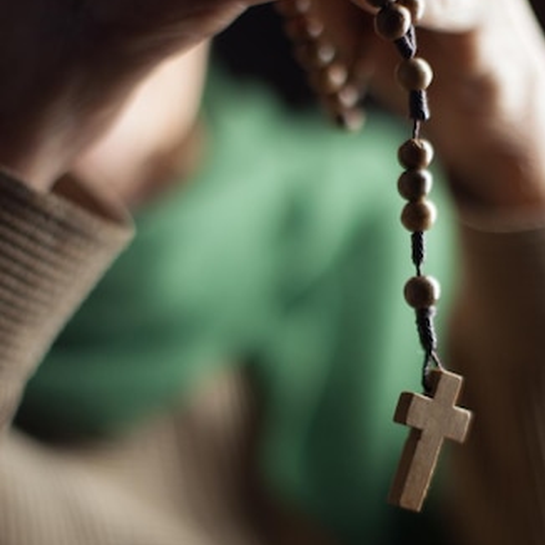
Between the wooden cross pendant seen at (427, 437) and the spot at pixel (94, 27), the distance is 16.4 centimeters.
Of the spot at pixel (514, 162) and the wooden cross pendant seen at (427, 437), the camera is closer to the wooden cross pendant seen at (427, 437).
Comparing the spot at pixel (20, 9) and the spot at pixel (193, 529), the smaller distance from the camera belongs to the spot at pixel (20, 9).
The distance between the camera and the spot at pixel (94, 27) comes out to 54.9 centimeters.
